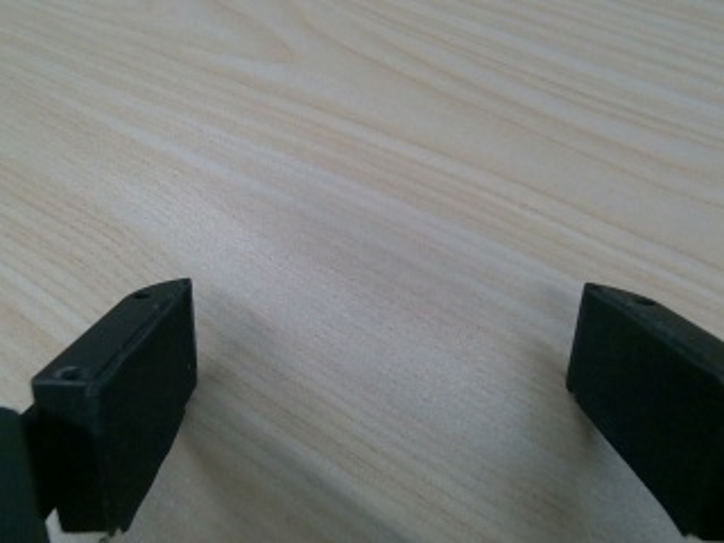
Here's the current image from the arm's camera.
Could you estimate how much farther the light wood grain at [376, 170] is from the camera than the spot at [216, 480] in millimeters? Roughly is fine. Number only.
39
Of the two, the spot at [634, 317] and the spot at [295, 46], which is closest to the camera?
spot at [634, 317]
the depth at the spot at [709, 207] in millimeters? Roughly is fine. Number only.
132
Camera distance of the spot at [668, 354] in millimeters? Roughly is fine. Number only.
69
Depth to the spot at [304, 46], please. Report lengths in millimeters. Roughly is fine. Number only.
155
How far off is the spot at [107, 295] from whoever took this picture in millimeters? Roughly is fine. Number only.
112
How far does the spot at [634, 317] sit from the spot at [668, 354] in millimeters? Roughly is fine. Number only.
8
